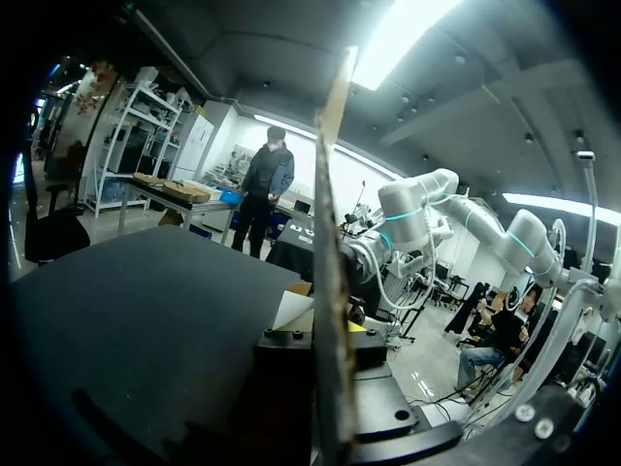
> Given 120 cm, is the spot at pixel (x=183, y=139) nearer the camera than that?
No
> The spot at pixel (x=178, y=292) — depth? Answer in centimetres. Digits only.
33
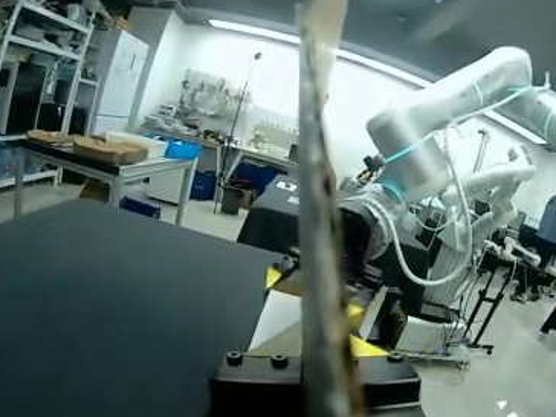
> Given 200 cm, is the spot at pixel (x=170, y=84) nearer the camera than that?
No
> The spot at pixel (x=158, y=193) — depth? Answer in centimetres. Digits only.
373
